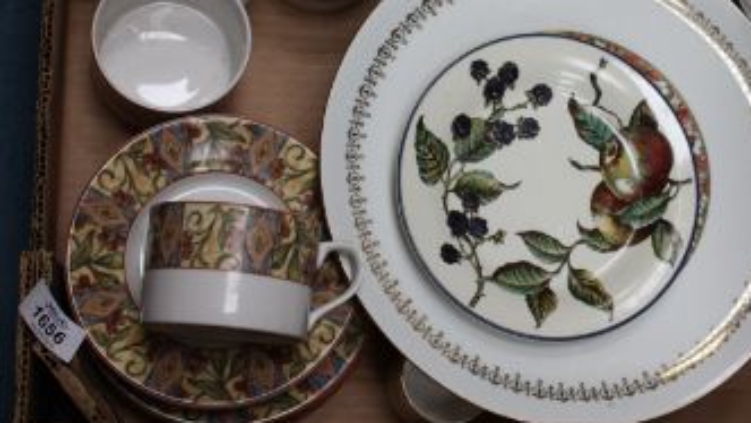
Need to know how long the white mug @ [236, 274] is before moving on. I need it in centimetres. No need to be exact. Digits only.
12

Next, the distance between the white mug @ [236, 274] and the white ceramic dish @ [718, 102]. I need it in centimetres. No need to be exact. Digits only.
32

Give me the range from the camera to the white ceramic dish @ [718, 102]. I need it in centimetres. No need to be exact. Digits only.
110

